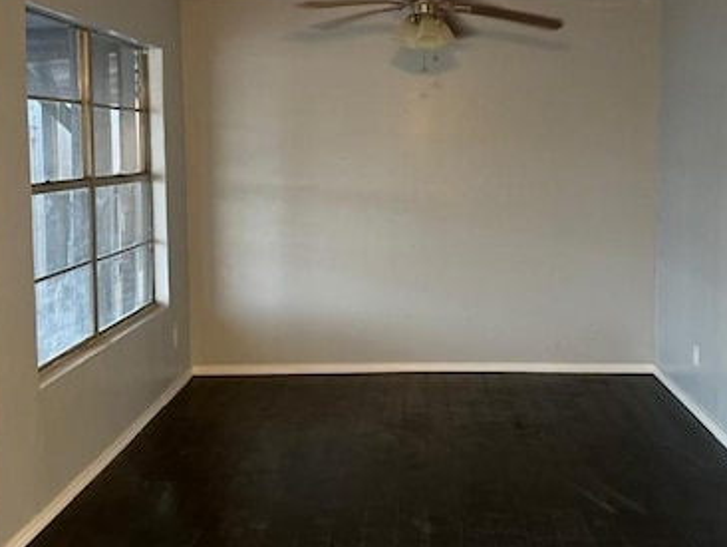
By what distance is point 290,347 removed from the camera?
17.4 ft

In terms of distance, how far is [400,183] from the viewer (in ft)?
16.8

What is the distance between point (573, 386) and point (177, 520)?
2.58 m

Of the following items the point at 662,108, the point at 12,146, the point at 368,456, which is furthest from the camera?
the point at 662,108

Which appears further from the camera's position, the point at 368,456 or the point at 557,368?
the point at 557,368

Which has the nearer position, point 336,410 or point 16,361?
point 16,361

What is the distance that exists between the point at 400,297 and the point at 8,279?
270 centimetres

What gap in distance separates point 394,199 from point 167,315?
154 centimetres

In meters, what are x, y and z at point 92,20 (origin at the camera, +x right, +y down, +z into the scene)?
(-1.21, -1.14, 3.64)

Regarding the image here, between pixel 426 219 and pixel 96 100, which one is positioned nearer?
pixel 96 100

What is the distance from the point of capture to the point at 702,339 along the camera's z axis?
4.24 metres

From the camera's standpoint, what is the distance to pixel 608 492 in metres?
3.42

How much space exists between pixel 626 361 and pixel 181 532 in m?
3.13

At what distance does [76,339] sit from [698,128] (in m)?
3.34

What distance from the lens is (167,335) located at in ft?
15.8

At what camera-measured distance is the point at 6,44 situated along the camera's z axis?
2903 mm

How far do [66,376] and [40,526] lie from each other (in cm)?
58

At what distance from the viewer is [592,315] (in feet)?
16.8

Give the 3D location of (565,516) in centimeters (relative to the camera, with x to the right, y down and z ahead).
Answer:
(81, 97, 321)

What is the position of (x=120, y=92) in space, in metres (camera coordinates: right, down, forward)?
(-1.30, -0.98, 4.38)

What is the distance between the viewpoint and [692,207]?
4321 millimetres

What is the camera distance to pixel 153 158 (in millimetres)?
4697

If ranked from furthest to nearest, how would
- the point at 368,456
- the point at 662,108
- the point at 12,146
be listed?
the point at 662,108 → the point at 368,456 → the point at 12,146
